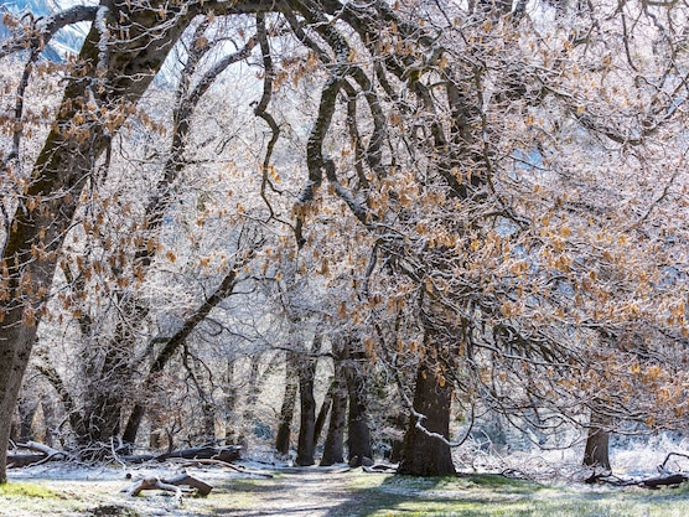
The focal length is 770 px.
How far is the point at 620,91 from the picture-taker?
10228 mm

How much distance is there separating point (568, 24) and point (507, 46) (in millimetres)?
3427

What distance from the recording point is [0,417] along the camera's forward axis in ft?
28.5

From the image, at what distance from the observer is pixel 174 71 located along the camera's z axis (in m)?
12.9

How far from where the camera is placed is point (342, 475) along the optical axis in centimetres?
1822

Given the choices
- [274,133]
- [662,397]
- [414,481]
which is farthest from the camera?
[414,481]

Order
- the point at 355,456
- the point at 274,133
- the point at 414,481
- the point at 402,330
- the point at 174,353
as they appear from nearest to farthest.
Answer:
the point at 274,133
the point at 402,330
the point at 414,481
the point at 174,353
the point at 355,456

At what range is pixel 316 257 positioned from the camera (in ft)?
23.3

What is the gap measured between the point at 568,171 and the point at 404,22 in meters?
4.08

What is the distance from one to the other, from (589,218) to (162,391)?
1055cm

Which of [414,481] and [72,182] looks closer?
[72,182]

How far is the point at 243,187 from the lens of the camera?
51.3 feet

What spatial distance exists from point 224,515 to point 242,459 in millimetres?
11620

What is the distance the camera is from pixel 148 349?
51.9 feet

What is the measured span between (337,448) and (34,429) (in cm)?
1961

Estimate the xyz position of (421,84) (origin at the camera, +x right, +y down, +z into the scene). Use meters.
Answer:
(0.81, -1.81, 8.03)

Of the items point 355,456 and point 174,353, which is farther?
point 355,456

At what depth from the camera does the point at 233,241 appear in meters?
17.9

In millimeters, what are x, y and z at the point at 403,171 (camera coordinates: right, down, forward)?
(640, -943, 8368)

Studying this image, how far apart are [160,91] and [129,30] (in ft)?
21.8

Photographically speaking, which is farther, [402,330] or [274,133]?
[402,330]

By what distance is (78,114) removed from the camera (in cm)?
630

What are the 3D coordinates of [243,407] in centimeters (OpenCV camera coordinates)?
(-347, 511, 2638)
